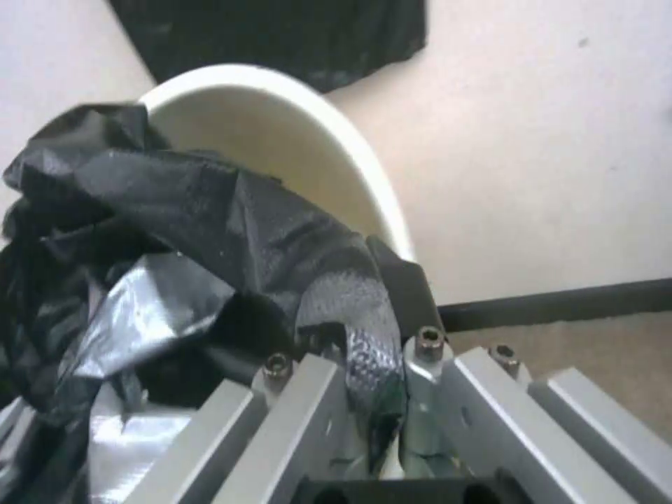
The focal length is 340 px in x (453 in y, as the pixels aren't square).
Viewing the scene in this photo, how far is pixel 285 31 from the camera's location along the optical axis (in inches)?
13.51

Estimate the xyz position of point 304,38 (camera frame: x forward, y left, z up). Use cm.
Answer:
(34.8, 3.2, 16.4)

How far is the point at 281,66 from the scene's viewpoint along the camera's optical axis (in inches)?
14.35

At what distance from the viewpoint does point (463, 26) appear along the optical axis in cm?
34.2

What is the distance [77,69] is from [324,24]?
0.288m

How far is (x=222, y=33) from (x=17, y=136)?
1.052 feet

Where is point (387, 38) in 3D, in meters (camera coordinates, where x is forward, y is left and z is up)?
(0.353, -0.053, 0.167)

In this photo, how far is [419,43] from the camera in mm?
356

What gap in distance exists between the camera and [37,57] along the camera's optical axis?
37.8 centimetres

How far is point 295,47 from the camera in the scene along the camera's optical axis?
353mm

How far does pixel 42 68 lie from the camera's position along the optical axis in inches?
15.19

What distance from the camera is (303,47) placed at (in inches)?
13.91

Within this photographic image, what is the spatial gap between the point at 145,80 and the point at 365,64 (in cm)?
25.7
